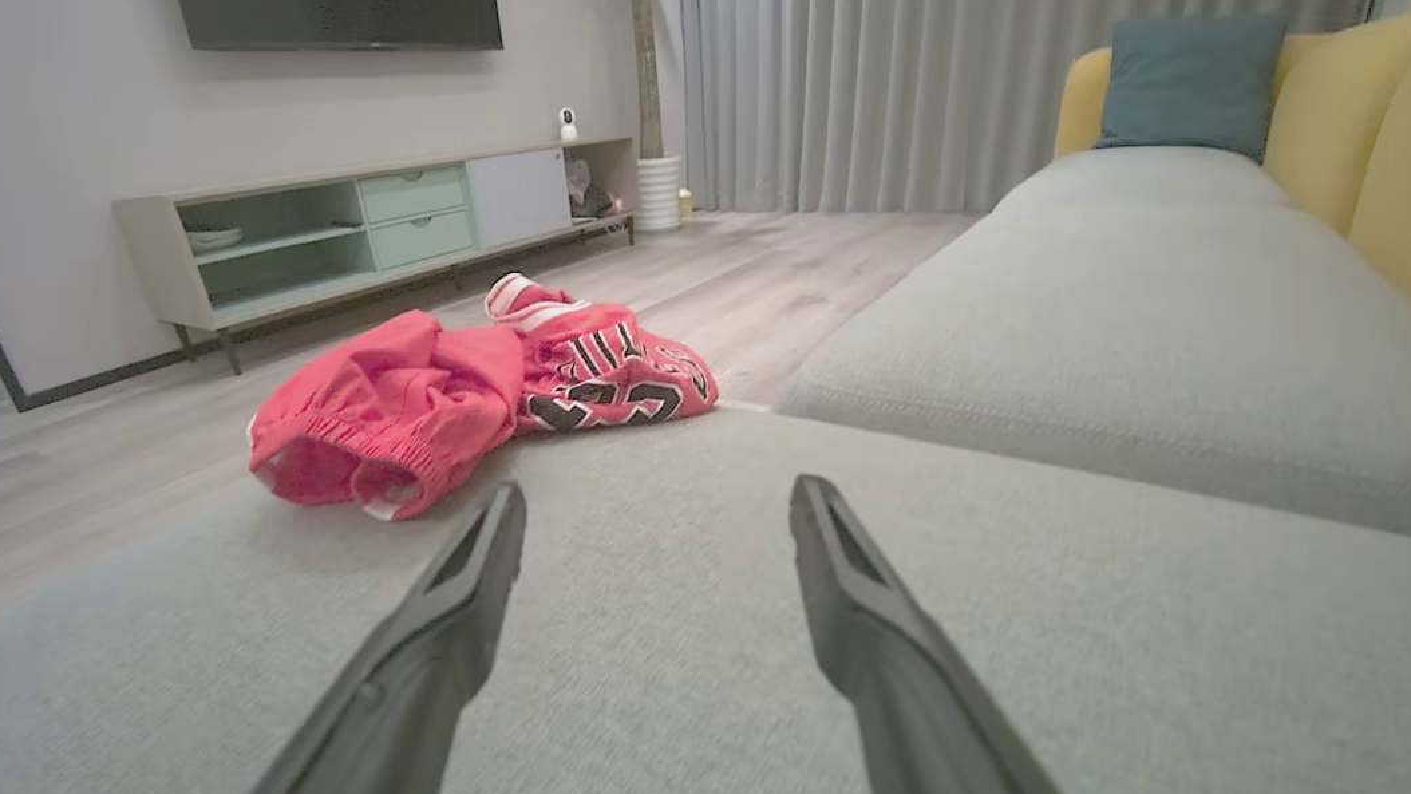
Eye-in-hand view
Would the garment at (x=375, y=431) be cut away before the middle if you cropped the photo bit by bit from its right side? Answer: no
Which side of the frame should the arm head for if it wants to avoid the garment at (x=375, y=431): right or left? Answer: right
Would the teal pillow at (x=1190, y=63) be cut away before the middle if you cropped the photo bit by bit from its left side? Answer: no
